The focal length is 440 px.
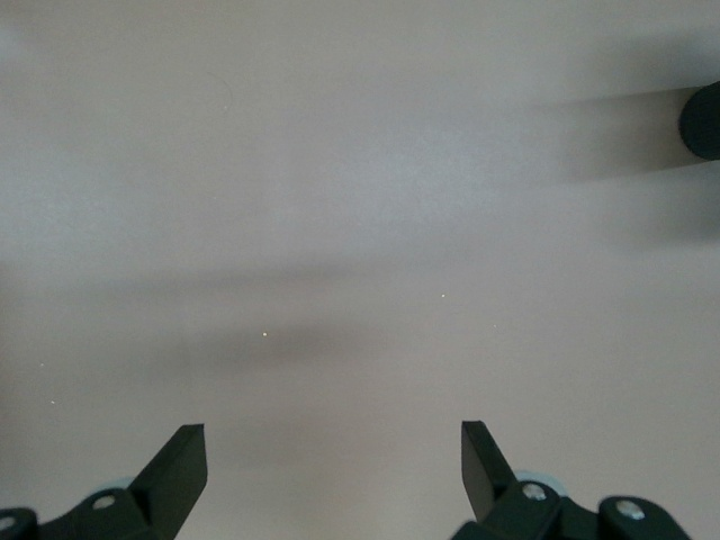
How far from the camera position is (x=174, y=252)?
568 millimetres

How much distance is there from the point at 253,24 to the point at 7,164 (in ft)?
1.198

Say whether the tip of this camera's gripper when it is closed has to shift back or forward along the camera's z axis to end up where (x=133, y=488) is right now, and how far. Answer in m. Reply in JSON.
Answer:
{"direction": "back", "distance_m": 0.051}

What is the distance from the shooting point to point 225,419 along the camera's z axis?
59.5cm

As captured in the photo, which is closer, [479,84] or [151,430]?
[479,84]

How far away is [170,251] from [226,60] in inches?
9.94

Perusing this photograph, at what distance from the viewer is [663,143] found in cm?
54.5

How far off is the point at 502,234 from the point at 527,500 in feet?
1.608

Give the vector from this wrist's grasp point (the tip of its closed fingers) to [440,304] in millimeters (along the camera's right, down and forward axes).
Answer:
(113, -17, 409)

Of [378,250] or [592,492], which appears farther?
[592,492]

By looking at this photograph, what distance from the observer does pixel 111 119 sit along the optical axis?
21.58 inches

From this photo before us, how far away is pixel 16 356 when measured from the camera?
58.6 cm

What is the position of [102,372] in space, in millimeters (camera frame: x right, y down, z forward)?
(-354, 138, 588)

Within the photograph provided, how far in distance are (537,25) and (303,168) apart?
33.8 cm

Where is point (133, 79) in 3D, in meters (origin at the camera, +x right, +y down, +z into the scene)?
(-0.289, -0.242, 0.542)

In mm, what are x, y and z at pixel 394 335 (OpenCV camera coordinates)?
(42, 85, 578)

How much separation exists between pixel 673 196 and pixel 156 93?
669 mm

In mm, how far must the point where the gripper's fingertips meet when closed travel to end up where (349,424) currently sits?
455

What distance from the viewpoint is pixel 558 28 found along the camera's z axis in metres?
0.530

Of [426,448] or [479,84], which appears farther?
[426,448]

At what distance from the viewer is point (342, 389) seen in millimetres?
588

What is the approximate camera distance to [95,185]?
21.97 inches

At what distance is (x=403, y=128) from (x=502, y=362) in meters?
0.332

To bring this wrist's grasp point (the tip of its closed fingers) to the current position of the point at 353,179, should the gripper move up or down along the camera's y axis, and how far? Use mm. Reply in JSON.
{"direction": "up", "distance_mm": 177}

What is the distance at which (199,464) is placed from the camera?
15.2 centimetres
